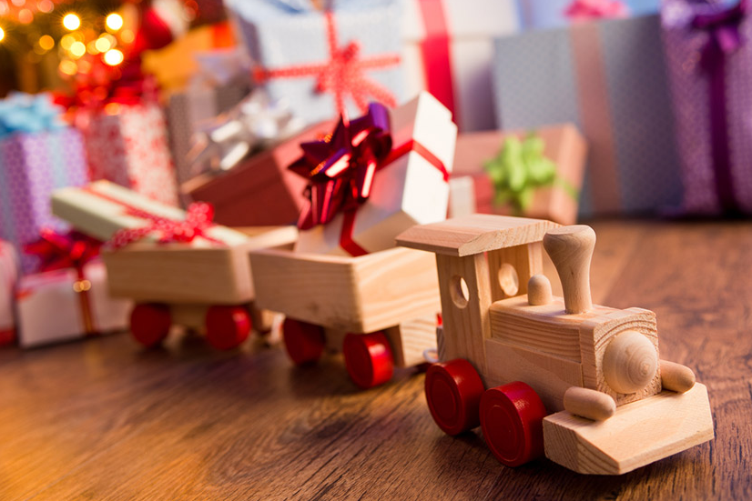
The wooden toy train vs the blue gift box with bow at (26, 165): is the first one farther from the camera? -> nope
The spot at pixel (259, 127) vs the spot at pixel (374, 226): is the first one farther from the camera? -> yep
The white gift box at (120, 211) vs the spot at pixel (304, 95): is the first one farther from the camera? -> nope
